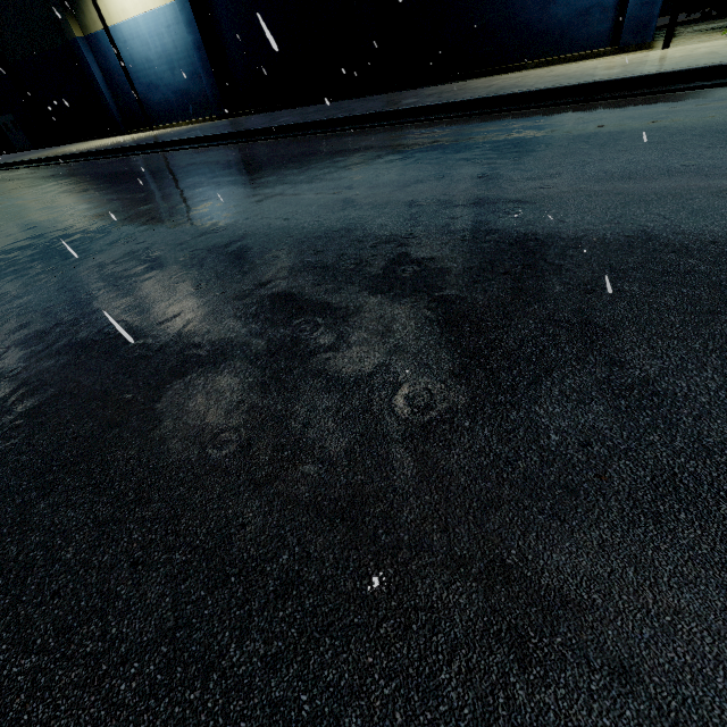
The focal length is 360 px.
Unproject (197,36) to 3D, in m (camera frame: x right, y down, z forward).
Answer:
(-8.71, -17.08, 19.02)

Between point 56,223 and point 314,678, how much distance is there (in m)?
8.25

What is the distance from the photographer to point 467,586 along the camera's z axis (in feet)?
3.69

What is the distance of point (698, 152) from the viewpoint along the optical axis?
3.85 meters

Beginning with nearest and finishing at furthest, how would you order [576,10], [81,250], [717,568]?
[717,568] < [81,250] < [576,10]

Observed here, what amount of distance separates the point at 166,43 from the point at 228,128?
1386 cm

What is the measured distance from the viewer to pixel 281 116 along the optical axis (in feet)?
44.2

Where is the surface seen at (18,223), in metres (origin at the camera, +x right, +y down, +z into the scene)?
(-6.61, -2.69, 6.96)

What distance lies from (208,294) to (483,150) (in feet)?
15.5

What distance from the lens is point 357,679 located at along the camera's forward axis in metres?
1.00

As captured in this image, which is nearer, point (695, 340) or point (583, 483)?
point (583, 483)

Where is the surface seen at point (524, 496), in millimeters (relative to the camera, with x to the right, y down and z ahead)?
(581, 483, 1314)

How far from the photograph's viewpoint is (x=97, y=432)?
6.43 feet

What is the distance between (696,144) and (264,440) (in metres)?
5.57

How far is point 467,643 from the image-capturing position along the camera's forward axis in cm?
102

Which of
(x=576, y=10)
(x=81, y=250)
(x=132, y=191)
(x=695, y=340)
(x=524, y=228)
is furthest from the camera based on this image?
(x=576, y=10)

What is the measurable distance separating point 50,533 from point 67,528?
0.07 meters

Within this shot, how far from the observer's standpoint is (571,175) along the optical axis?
3.94 meters

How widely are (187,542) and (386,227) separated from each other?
3157 millimetres

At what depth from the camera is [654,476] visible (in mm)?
1295

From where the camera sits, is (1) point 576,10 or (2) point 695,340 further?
(1) point 576,10

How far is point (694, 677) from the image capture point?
90 cm

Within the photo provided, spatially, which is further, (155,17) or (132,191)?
(155,17)
